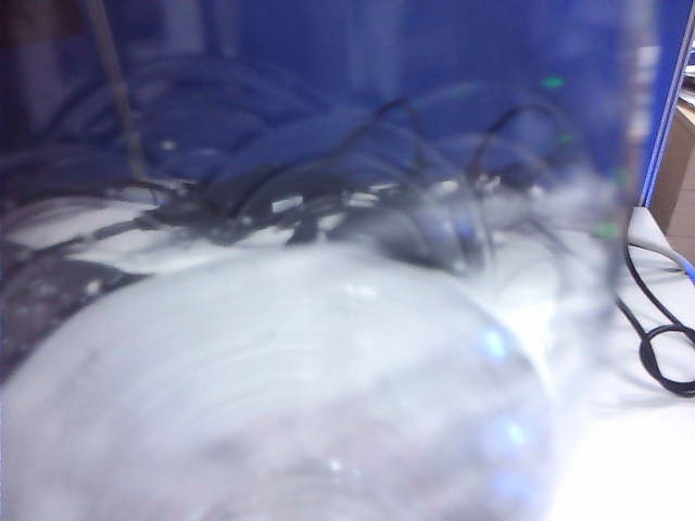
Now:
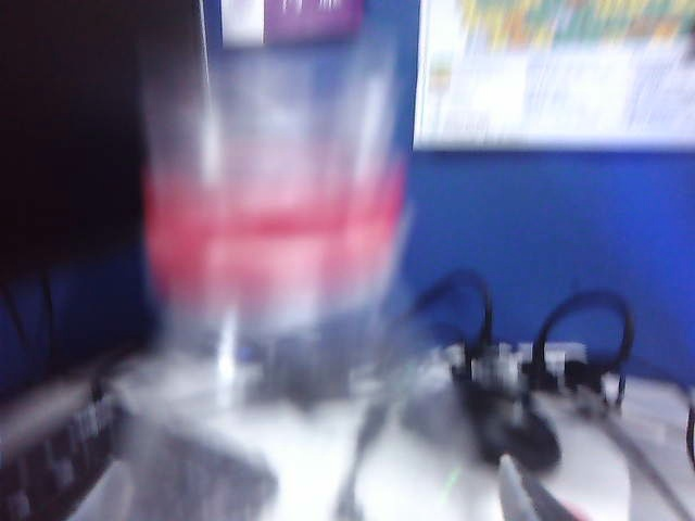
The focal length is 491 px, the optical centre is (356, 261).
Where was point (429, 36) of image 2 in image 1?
out of view
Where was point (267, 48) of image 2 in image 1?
out of view
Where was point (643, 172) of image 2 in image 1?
out of view
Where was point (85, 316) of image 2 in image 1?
out of view
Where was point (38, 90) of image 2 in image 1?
out of view
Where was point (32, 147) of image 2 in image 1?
out of view
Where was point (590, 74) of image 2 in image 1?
out of view
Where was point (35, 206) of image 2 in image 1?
out of view
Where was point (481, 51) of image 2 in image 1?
out of view
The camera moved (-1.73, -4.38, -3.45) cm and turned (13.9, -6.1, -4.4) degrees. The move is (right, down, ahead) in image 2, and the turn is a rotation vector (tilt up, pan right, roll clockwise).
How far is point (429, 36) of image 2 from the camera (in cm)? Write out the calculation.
Same point in image 1: out of view, so can't triangulate
Estimated depth ≈ 49.9 cm
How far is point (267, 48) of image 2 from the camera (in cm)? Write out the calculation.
Same point in image 1: out of view, so can't triangulate
Estimated depth ≈ 56.1 cm
